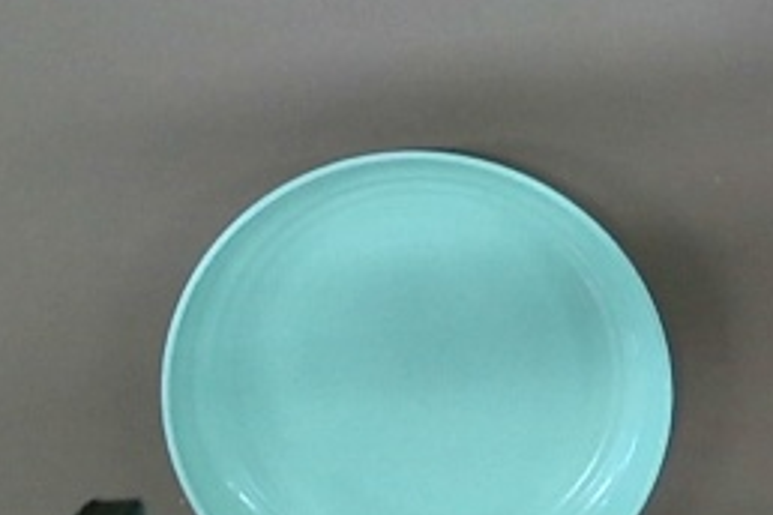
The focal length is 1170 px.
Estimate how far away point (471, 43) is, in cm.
46.1
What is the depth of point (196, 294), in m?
0.448
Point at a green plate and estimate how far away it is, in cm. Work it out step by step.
Position in the image: (420, 366)
Opposite edges: (163, 393), (669, 393)
Size in pixels = 669 - 163 = 506 px
Actual size: about 19.8 cm
Distance = focal length * actual size / size in pixels = 1170 * 19.8 / 506 = 45.8 cm
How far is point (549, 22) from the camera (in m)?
0.460
